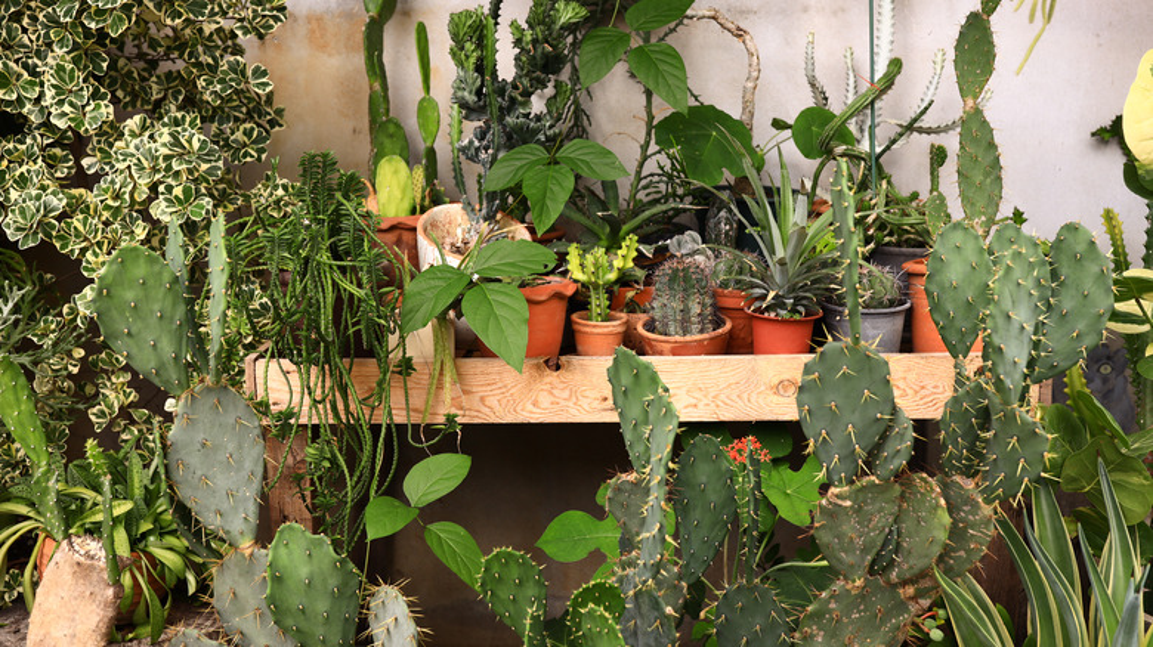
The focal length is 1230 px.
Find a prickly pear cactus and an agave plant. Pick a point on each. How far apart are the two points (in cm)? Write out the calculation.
Prickly pear cactus: pixel (218, 460), depth ~ 186.1 cm
Agave plant: pixel (787, 251), depth ~ 236.3 cm
Offset across the image ~ 100.6 cm
Depth offset = 236.3 - 186.1 = 50.2 cm
Straight-line distance = sqrt(offset across the image**2 + depth offset**2) = sqrt(100.6**2 + 50.2**2) = 112.4 cm
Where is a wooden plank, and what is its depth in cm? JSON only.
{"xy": [594, 395], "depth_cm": 234.4}
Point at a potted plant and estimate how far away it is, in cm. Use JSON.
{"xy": [597, 282], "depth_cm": 236.1}
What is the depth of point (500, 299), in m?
2.091
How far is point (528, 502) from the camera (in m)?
2.927
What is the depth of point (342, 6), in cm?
266.6
